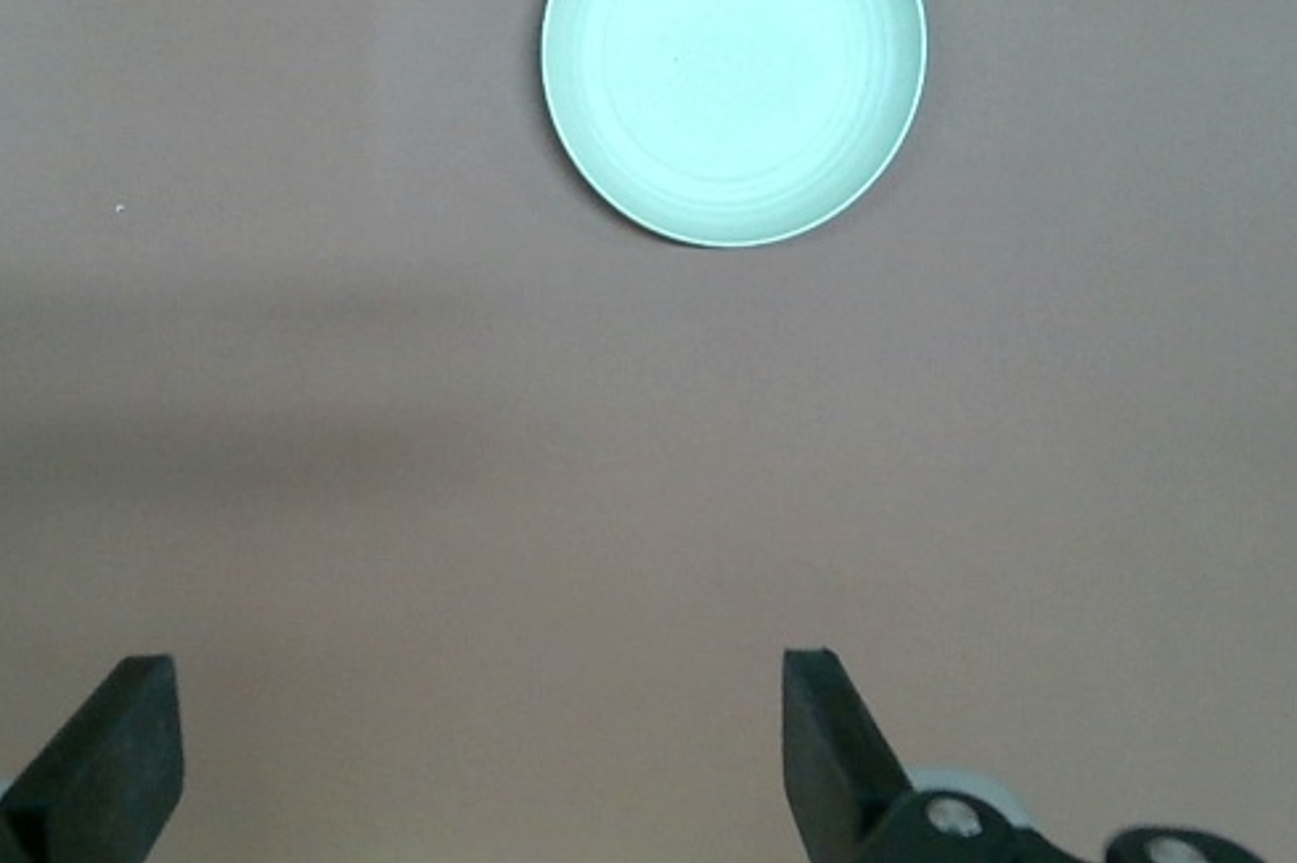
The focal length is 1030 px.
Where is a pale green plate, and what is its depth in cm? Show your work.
Position in the image: (734, 22)
Endpoints: (543, 48), (925, 48)
Span in pixels = 925 - 543 = 382 px
Physical span ~ 22.5 cm
Depth = focal length * physical span / span in pixels = 1030 * 22.5 / 382 = 60.7 cm
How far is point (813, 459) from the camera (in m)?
0.65
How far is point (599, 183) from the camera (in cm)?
60.7
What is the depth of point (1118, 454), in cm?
65.8
